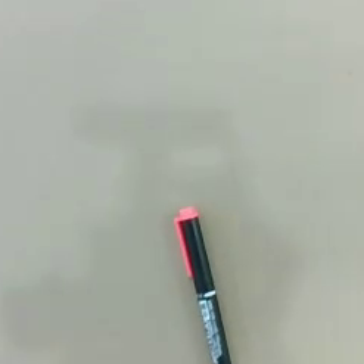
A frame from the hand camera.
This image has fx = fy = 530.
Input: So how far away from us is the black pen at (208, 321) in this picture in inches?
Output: 11.4 inches
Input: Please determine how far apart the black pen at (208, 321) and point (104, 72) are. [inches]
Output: 6.1 inches
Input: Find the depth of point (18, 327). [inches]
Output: 11.9 inches
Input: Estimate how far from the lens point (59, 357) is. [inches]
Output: 11.9 inches
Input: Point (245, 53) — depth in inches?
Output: 12.1 inches
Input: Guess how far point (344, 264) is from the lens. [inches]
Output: 11.8 inches
